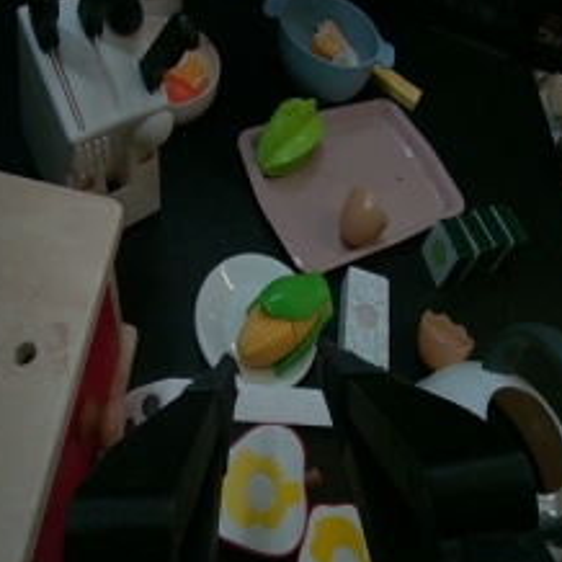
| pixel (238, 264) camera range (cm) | 38.3 |
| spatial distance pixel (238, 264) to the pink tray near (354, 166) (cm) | 20.0 |
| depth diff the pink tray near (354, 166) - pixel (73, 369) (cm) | 31.4 |
